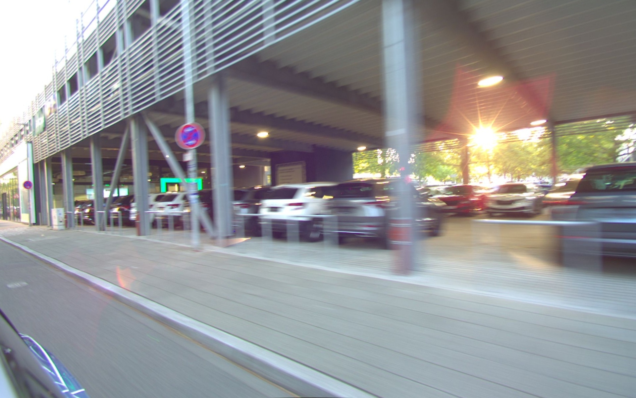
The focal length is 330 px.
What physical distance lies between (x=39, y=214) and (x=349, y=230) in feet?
87.8

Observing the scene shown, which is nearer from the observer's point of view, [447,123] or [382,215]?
[382,215]

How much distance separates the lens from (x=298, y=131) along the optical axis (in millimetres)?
18462

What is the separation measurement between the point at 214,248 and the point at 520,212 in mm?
12321

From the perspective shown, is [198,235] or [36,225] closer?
[198,235]

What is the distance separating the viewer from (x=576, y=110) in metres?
18.3

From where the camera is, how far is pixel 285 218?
860 centimetres

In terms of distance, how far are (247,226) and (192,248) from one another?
2.07 metres

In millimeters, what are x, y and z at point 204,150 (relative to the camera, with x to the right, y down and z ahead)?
(-8406, -3560, 25496)

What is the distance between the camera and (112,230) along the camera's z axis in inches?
628

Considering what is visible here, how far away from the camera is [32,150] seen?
23.6 m

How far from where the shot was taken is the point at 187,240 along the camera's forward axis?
936cm

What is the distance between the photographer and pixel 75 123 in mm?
16604

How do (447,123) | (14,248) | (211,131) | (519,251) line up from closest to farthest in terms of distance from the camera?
(519,251), (211,131), (14,248), (447,123)

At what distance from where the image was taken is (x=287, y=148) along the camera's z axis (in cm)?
2486

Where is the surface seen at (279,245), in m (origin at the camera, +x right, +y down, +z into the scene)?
(-0.91, 1.23, 8.78)

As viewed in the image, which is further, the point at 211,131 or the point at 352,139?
the point at 352,139

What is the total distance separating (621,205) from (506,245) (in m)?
3.18

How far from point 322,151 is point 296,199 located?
1961cm

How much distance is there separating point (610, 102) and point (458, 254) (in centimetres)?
1700

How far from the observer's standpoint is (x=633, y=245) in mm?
4230

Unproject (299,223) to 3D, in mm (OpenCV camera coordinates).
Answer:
(-341, 638, 8499)

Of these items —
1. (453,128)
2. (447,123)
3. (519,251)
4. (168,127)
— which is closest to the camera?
(519,251)
